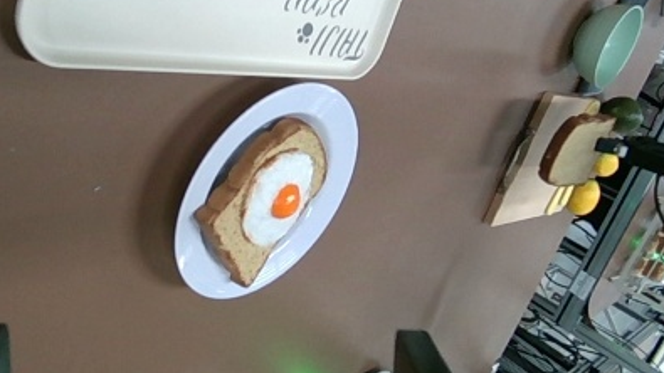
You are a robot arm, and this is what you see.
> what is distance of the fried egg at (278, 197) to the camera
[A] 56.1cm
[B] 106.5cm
A
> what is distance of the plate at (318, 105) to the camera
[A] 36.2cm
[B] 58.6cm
B
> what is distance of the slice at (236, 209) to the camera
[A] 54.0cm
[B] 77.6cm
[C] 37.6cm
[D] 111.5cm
A
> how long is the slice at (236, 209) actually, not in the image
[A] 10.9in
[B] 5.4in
B
